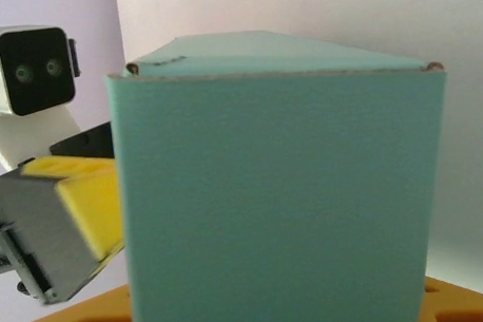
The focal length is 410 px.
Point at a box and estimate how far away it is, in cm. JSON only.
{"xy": [277, 200], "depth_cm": 5.6}
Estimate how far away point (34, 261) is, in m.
0.146
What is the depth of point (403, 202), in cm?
5.9
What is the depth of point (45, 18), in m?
0.585
